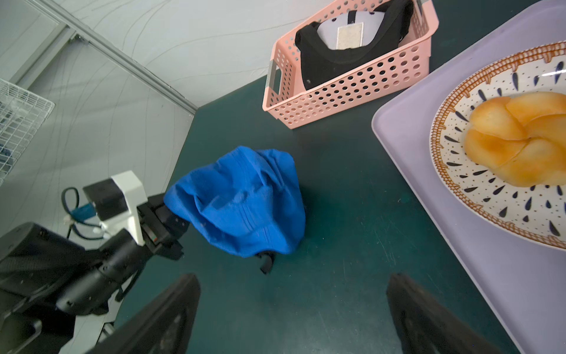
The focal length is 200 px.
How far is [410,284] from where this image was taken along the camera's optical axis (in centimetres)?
8.3

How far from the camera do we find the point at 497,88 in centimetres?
24.2

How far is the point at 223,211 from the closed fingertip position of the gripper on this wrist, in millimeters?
173

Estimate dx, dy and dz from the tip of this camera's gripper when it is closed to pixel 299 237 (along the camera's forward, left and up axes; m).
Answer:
(0.199, -0.013, -0.039)

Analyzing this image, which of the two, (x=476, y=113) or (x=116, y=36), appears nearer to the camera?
(x=476, y=113)

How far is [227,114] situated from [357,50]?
456 mm

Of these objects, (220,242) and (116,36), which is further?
(116,36)

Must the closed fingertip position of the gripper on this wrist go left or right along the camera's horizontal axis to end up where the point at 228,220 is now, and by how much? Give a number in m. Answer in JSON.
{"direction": "left", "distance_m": 0.078}

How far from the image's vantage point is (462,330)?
0.062 metres

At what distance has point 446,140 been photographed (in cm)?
24.7

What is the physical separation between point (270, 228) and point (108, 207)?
19.3cm

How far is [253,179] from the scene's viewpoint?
26.4 centimetres

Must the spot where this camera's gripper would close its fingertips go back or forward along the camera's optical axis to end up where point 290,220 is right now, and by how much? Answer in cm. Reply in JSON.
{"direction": "forward", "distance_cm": 18.6}

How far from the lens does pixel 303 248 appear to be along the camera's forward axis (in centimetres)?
32.7

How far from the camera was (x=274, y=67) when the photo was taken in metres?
0.453

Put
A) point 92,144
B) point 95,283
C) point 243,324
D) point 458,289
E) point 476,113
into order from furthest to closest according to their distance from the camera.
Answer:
point 92,144 > point 243,324 > point 95,283 > point 476,113 > point 458,289

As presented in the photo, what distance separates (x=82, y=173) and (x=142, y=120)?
0.231 metres

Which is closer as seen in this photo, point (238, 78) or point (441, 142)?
point (441, 142)

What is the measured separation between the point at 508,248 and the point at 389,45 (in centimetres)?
30.9

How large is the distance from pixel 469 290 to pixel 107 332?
828mm

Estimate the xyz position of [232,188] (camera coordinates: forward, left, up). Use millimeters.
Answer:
(272, 78, -21)

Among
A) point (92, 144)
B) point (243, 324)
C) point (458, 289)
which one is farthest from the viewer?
point (92, 144)

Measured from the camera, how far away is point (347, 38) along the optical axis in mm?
394

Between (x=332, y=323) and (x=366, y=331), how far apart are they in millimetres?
43

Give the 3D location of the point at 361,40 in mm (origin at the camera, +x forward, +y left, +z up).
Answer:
(381, -137, 235)

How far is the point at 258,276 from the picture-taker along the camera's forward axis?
35.3 centimetres

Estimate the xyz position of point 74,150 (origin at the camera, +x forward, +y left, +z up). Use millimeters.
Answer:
(561, 611, 57)
